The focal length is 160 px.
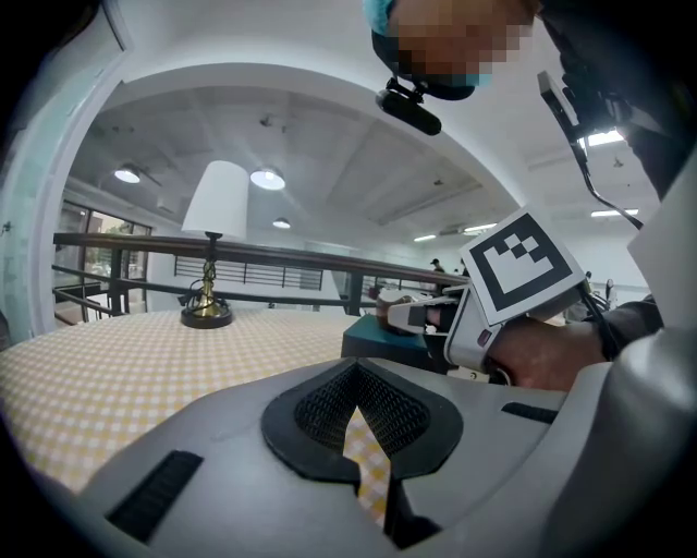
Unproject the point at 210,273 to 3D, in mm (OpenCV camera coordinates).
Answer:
(-343, -10, 320)

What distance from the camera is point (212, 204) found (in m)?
0.255

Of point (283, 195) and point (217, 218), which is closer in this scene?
point (217, 218)

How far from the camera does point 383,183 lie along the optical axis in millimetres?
4092

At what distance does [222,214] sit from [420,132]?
150.9 cm

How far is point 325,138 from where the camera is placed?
8.759 ft

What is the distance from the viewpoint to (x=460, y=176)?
9.931ft

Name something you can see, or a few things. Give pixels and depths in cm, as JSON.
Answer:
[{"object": "dark railing", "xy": [283, 254], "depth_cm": 67.2}, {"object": "lamp", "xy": [215, 239], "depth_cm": 31.6}]

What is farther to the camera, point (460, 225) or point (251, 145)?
point (460, 225)

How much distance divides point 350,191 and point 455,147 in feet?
13.401

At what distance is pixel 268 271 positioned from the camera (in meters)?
5.789

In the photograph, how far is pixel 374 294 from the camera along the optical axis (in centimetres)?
582.2

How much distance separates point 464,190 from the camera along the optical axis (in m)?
3.338

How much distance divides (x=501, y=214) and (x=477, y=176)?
396.2cm

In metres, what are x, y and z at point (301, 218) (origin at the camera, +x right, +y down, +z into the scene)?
(-1.916, -2.130, 5.582)

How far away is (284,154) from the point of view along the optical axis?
10.076 feet

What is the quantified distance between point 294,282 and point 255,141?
4.617 m

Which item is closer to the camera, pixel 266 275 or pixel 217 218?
pixel 217 218
